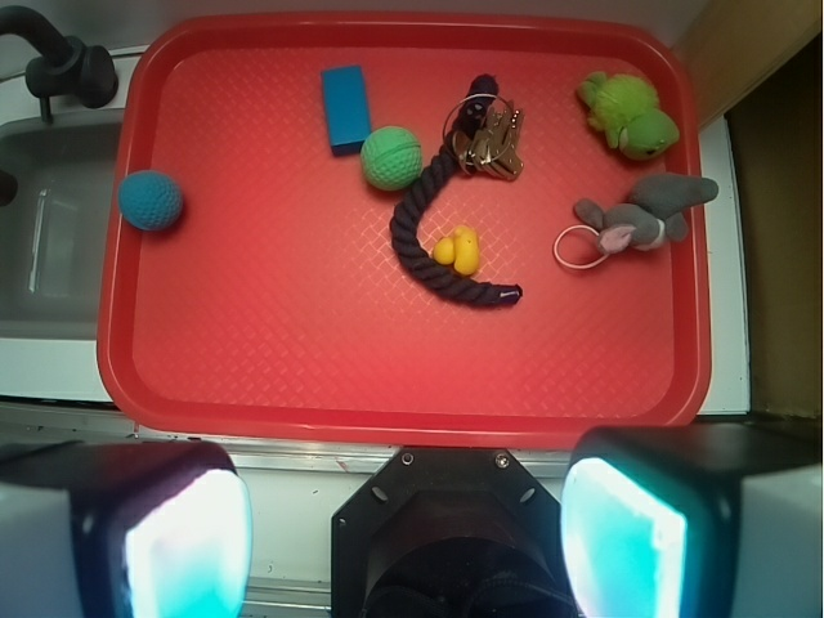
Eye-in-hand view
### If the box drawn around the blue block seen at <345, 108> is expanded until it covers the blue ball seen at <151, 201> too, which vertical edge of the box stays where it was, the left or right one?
right

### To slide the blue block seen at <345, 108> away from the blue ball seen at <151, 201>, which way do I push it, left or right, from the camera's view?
right

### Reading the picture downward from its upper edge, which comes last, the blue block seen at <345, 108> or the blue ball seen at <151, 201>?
the blue ball

